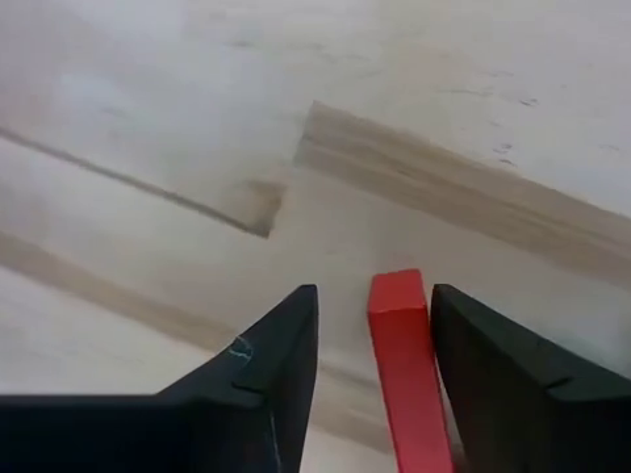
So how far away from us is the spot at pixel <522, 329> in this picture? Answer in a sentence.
Seen from the camera, the spot at pixel <522, 329> lies at a depth of 3.1 inches.
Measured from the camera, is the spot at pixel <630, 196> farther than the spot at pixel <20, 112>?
No
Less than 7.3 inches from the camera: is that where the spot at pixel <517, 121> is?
Yes
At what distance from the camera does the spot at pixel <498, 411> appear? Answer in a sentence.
The range from the camera to the spot at pixel <498, 411> is 2.8 inches.
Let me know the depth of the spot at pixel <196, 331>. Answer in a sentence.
From the look of it, the spot at pixel <196, 331> is 5.7 inches from the camera.
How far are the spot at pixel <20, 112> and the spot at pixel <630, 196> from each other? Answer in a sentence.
distance from the spot at pixel <20, 112> to the spot at pixel <630, 196> is roughly 7.2 inches
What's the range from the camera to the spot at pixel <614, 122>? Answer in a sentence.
In this image, the depth of the spot at pixel <614, 122> is roughly 4.3 inches.
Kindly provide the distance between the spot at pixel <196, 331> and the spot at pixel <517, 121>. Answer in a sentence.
Measured point to point, the spot at pixel <196, 331> and the spot at pixel <517, 121> are 4.7 inches apart.
